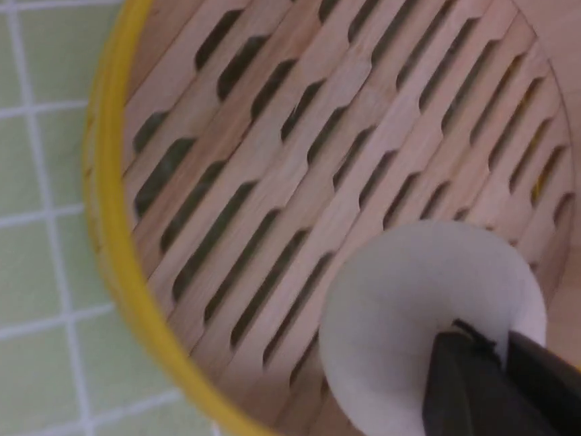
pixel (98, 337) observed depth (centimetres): 22.7
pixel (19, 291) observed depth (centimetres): 21.8
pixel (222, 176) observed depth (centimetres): 22.4
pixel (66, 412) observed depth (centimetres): 22.1
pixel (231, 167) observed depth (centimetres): 22.6
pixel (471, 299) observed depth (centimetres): 11.8
